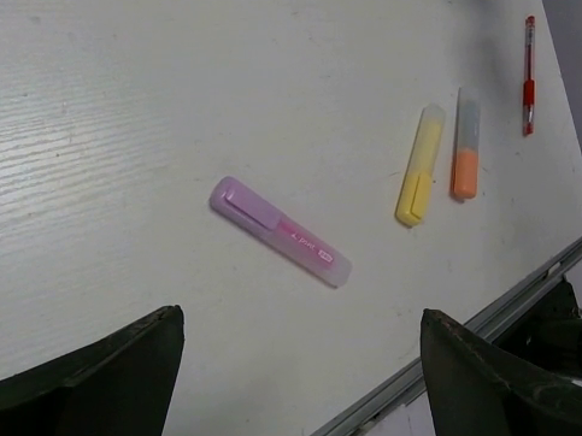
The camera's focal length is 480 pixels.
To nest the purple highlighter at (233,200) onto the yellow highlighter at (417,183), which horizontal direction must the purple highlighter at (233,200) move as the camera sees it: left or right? right
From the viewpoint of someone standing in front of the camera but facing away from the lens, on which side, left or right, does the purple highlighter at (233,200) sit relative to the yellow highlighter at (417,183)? left
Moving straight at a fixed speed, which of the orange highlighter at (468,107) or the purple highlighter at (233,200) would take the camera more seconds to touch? the orange highlighter
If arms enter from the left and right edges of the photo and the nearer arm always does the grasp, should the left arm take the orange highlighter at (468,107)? no
